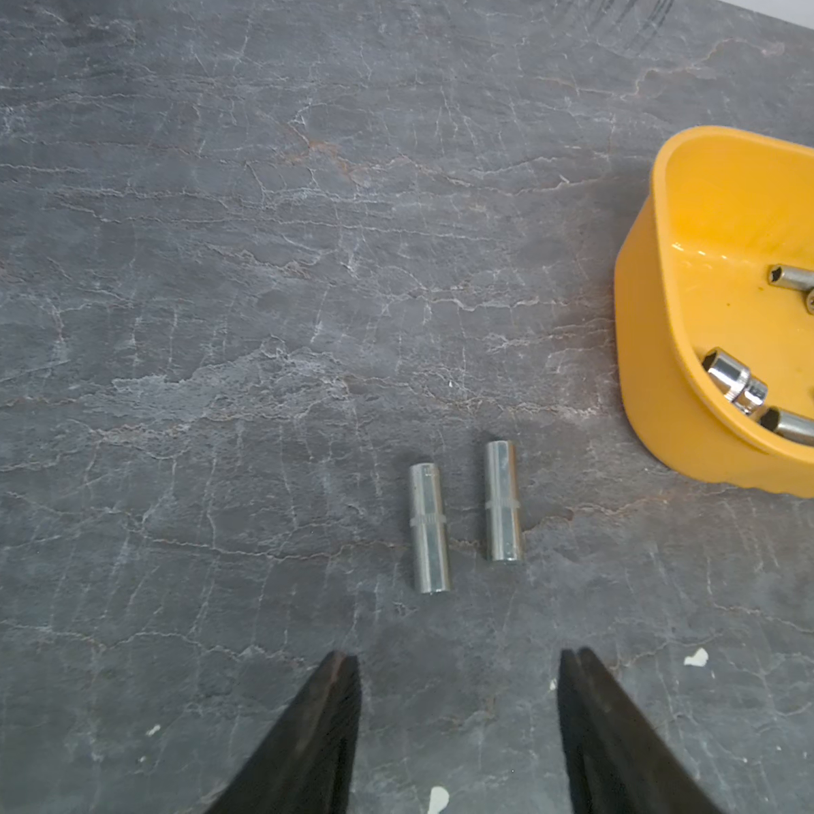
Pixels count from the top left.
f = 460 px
sideways alignment to the thin long socket at [500, 451] (cm) = right 2
TCP approach distance the thin long socket at [500, 451] (cm) = 11
